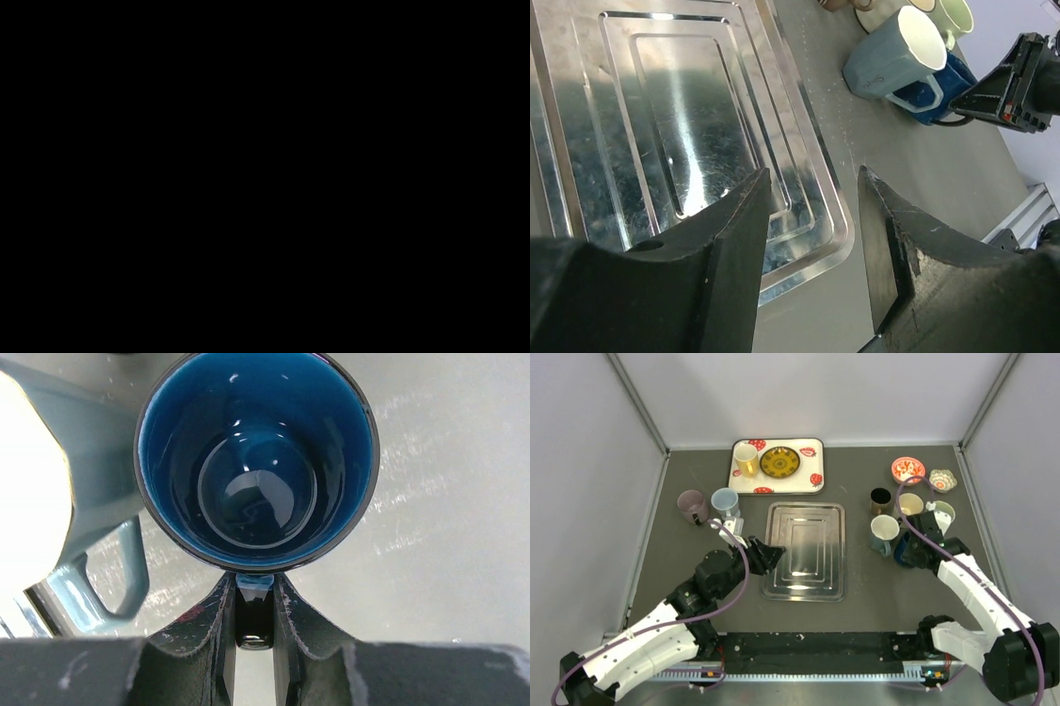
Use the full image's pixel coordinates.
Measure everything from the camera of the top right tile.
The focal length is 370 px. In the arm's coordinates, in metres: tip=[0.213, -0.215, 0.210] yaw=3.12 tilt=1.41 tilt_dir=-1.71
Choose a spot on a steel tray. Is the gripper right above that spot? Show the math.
Steel tray: at (646, 92)
Where the gripper would land: (672, 249)
Offset right in the picture: about -0.048 m
Offset up in the picture: about 0.128 m
Picture right, in the arm's axes = (cos(yaw), sin(yaw)) = (cos(3.12), sin(3.12)) = (-1.000, 0.022)
Picture up, in the arm's axes = (-sin(yaw), cos(yaw)) = (-0.022, -1.000)
Move = offset right * picture right + offset up * picture up = -0.048 * (-1.000, 0.022) + 0.128 * (-0.022, -1.000) = (0.045, -0.129) m
New position = tip + move = (0.213, -0.215) + (0.045, -0.129) = (0.258, -0.344) m
Length of the move = sqrt(0.045^2 + (-0.129)^2) = 0.137 m
Lined up (within 0.02 m)? 0.137 >= 0.02, so no
